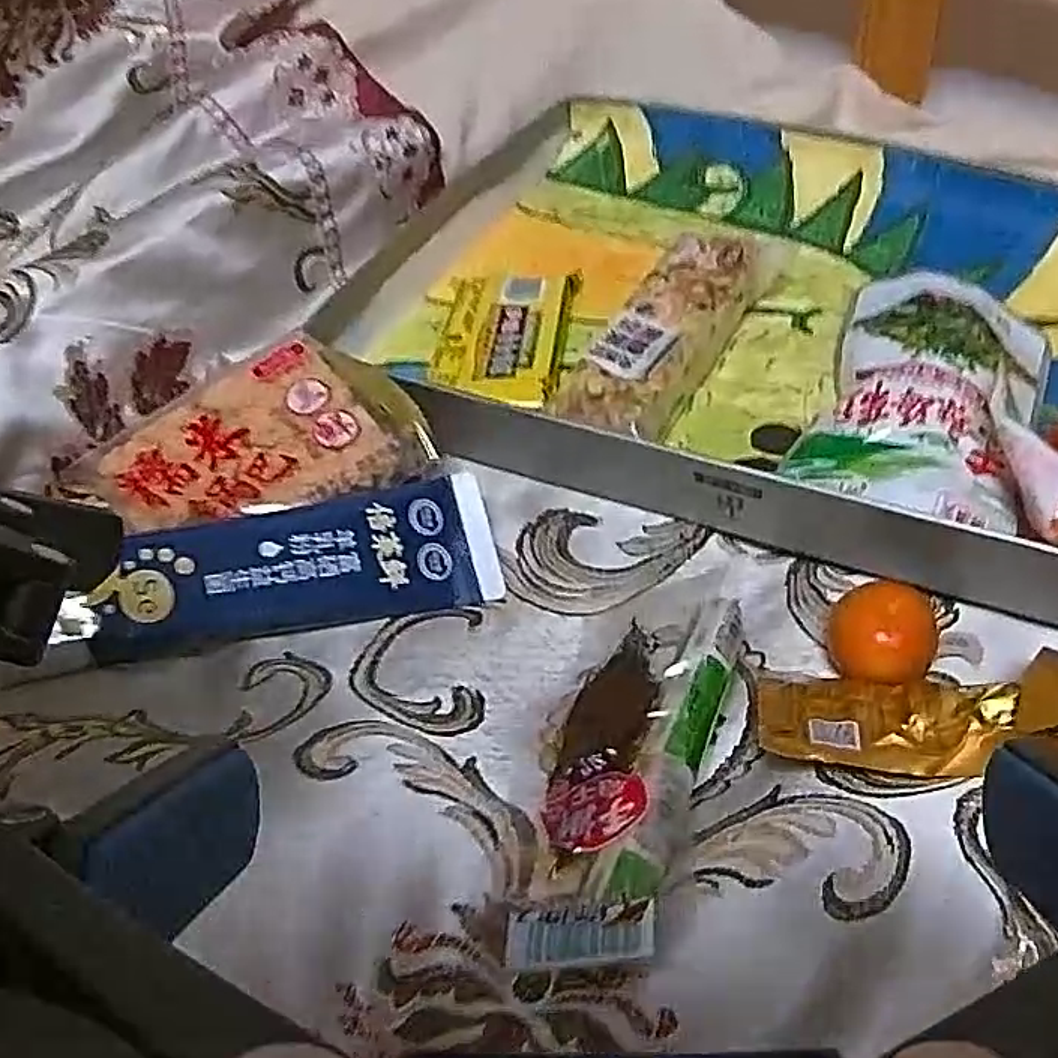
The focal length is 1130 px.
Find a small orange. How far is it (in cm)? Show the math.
Location: (883, 631)
Edge pixels: (825, 628), (937, 638)
Apparent span = sqrt((937 - 825)^2 + (638 - 628)^2) = 112 px
Physical span ≈ 3.4 cm
Distance from the camera = focal length * physical span / apparent span = 1130 * 3.4 / 112 = 34.3 cm
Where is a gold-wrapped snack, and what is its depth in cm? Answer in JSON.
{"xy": [910, 721], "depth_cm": 29.6}
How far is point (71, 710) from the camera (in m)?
0.290
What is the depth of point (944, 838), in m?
0.251
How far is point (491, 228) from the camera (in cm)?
54.4
